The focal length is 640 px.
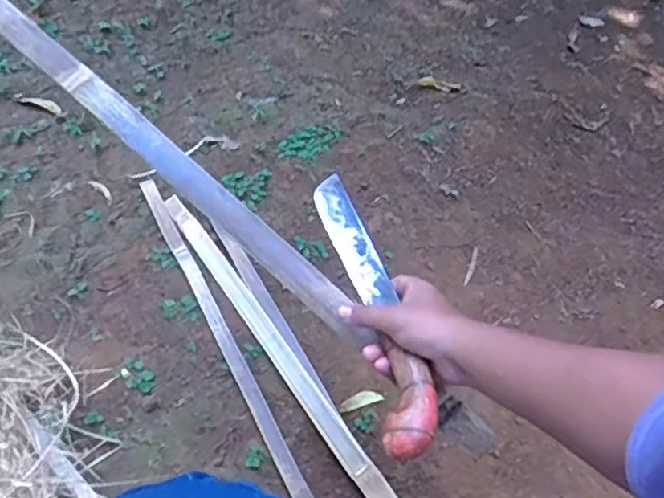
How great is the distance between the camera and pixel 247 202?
45.41 inches

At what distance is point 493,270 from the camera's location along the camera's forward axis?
1.07 metres

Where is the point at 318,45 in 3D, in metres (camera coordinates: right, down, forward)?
(-0.032, -0.477, 1.496)

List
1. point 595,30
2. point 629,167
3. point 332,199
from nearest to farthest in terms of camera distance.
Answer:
point 332,199
point 629,167
point 595,30

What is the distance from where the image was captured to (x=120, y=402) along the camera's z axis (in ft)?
2.94

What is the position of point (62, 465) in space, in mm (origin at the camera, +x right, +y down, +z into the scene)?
(-340, 272, 804)

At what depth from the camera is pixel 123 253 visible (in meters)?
1.05

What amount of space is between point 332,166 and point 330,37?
0.47m

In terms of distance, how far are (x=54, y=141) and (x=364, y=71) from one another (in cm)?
66.8

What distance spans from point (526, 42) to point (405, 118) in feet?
1.40

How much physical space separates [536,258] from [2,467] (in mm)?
854

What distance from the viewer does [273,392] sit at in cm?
91.8

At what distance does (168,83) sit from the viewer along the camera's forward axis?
4.512ft

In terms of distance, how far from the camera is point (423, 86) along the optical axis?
54.90 inches

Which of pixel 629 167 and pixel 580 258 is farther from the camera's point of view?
pixel 629 167

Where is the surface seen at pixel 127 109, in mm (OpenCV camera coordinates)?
(-226, -154, 706)

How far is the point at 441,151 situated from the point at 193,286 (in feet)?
1.81

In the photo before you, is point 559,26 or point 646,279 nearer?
point 646,279

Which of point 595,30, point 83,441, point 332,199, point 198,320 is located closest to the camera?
point 332,199

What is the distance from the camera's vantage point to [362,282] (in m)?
0.66

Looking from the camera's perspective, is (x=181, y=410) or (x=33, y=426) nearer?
(x=33, y=426)

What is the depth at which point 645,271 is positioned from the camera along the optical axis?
1.08 metres

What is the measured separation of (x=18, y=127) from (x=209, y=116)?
0.37 meters
